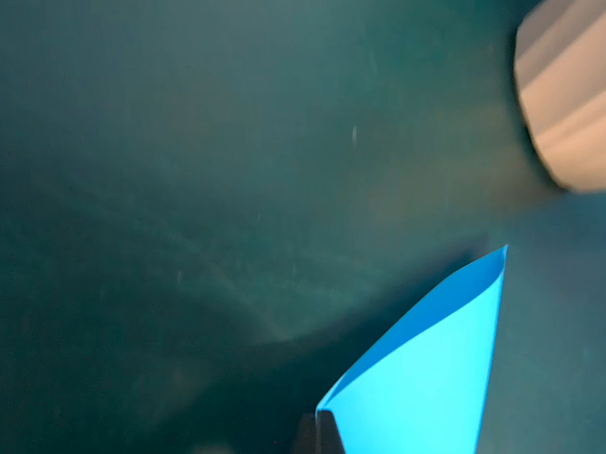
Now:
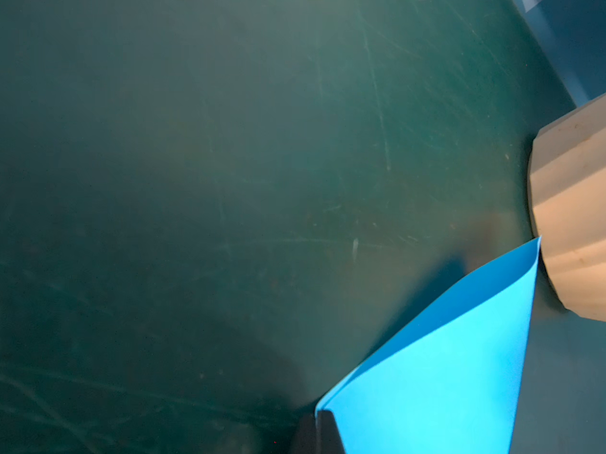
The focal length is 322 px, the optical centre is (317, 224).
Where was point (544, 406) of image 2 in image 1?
[544, 265]
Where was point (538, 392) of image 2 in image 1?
[537, 253]
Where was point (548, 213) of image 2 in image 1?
[534, 95]
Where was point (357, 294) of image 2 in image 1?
[360, 170]
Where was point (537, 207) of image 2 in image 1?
[524, 92]
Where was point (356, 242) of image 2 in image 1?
[353, 131]
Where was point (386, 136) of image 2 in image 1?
[368, 43]
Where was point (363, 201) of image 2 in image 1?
[355, 98]
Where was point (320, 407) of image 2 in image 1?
on the gripper
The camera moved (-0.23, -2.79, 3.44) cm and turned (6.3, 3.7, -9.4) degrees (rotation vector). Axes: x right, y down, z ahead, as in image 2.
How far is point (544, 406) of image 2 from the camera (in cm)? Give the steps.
Match in image 1: (544, 265)
Lens distortion: small, but non-square pixels can throw off triangulation
Depth ≈ 19.8 cm
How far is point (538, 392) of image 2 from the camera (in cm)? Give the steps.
Match in image 1: (537, 253)
Lens distortion: small, but non-square pixels can throw off triangulation
Depth ≈ 19.5 cm
